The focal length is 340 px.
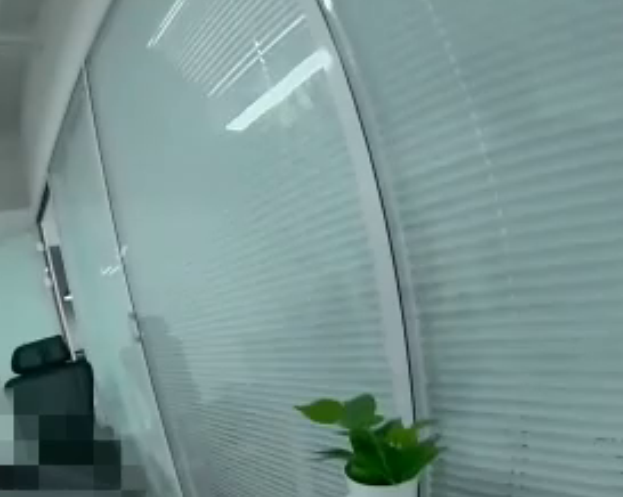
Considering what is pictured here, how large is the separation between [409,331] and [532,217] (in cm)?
23.9

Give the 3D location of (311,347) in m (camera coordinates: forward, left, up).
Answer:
(0.693, -0.004, -0.200)

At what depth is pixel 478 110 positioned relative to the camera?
0.486 metres

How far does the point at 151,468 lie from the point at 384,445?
155.3 cm

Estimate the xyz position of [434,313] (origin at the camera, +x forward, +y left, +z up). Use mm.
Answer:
(531, -192, -92)

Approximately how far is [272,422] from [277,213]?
1.676 ft

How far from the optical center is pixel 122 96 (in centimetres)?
116.4

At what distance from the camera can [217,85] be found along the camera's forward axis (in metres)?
0.823

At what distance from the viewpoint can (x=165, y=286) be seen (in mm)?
1071

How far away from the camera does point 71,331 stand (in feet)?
8.055

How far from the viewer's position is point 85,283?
167.7cm

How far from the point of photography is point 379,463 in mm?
399

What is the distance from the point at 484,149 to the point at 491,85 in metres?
0.088

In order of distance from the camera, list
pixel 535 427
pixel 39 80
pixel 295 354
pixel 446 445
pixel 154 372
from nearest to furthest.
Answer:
pixel 535 427, pixel 446 445, pixel 295 354, pixel 154 372, pixel 39 80

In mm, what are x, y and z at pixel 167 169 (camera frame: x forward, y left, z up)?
(1000, 413, 251)

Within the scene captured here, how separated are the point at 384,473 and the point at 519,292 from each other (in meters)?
0.302

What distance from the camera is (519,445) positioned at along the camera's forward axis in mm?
429

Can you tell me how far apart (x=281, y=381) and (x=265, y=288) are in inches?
8.77

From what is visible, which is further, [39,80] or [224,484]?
[39,80]

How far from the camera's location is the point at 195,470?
42.76 inches

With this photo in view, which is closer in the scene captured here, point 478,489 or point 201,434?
point 478,489

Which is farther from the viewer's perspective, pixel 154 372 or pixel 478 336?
pixel 154 372

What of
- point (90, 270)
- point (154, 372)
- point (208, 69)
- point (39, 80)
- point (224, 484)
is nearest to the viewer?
point (208, 69)
